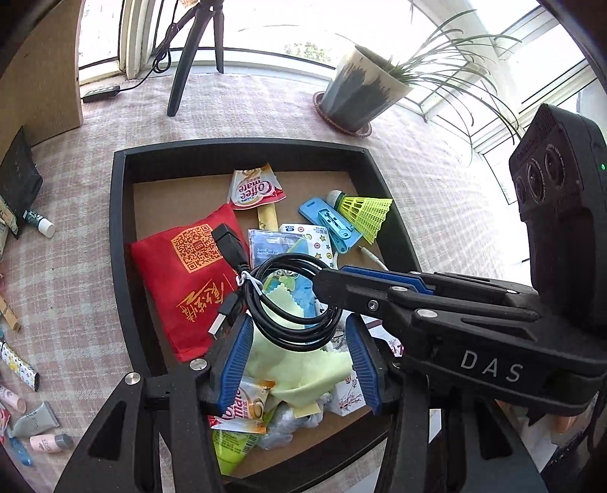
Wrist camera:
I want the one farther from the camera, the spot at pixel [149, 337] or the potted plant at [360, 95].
Probably the potted plant at [360, 95].
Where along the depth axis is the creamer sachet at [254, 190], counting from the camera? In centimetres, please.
The creamer sachet at [254, 190] sits about 24.1 centimetres away.
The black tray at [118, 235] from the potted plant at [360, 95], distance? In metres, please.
Estimated: 0.375 metres.
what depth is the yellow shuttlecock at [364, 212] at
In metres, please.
Somewhere near 0.262 metres.
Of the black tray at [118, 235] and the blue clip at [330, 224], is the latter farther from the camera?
yes
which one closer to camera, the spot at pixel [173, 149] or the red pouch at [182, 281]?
The red pouch at [182, 281] is closer to the camera.
